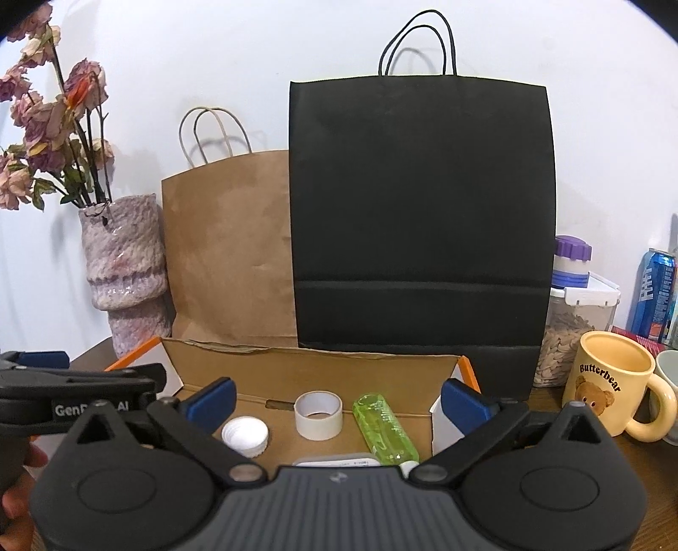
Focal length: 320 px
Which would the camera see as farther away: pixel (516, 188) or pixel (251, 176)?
pixel (251, 176)

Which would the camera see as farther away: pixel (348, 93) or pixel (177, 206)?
pixel (177, 206)

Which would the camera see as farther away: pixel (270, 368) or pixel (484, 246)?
pixel (270, 368)

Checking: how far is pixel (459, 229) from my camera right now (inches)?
~10.4 inches

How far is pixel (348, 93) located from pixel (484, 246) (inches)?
~7.5 inches

